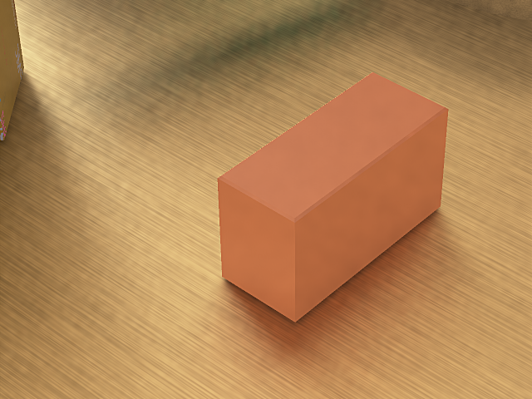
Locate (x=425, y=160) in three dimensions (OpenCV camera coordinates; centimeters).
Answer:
(6.4, -1.5, 58.4)

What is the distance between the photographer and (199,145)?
0.648 meters

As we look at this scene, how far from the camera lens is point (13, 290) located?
0.578m

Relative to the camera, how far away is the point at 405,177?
0.577m

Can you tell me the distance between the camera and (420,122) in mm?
572

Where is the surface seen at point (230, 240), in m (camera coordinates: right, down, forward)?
(-0.014, 0.016, 0.564)

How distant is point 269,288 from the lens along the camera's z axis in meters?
0.561

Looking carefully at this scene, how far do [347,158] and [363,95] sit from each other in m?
0.042

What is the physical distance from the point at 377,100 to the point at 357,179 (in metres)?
0.048

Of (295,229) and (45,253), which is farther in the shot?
(45,253)

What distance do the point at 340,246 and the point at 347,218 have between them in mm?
12

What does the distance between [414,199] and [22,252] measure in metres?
0.161

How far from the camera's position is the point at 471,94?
0.675 metres

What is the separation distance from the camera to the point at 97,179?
63.1 centimetres

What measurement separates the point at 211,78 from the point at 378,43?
8.5cm

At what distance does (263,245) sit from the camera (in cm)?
55.0

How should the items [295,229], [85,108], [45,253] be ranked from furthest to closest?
[85,108], [45,253], [295,229]

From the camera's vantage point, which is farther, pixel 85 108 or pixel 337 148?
pixel 85 108

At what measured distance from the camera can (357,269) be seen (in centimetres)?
58.1

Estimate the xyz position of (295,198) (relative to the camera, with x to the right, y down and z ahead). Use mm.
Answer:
(11, 0, 537)

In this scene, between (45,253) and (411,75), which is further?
(411,75)

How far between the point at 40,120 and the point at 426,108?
187mm

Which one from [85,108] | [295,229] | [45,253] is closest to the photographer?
[295,229]
